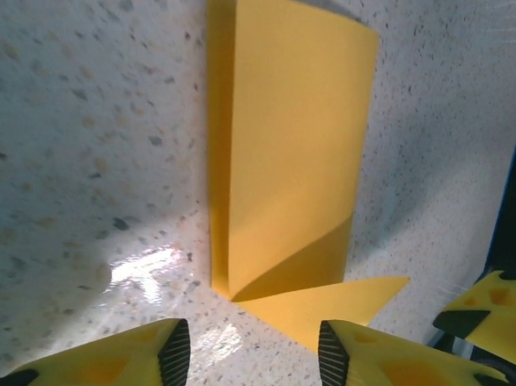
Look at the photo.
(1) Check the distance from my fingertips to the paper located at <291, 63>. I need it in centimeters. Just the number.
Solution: 9.5
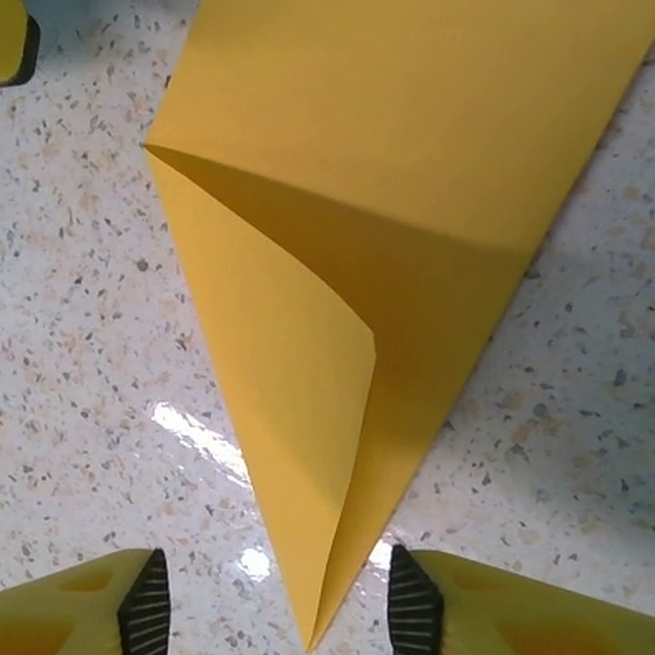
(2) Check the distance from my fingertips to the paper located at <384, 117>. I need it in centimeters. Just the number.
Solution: 10.1
